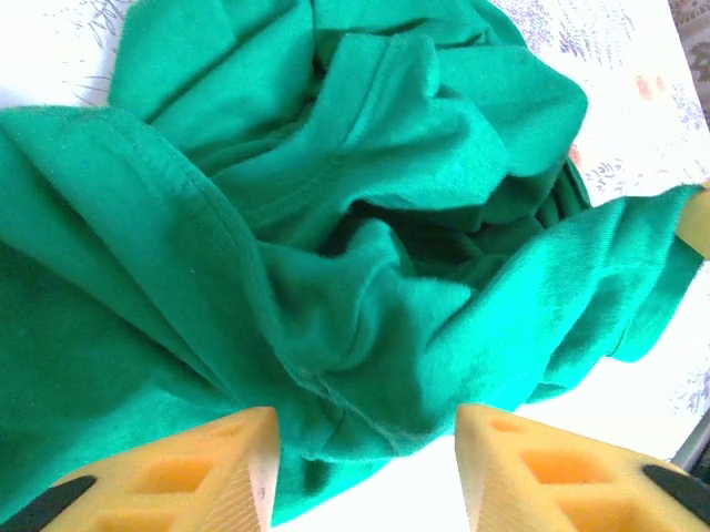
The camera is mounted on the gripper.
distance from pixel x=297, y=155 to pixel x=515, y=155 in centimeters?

about 8.3 cm

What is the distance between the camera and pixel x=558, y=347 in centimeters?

about 15.1 cm

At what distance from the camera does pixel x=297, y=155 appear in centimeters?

about 15.7 cm

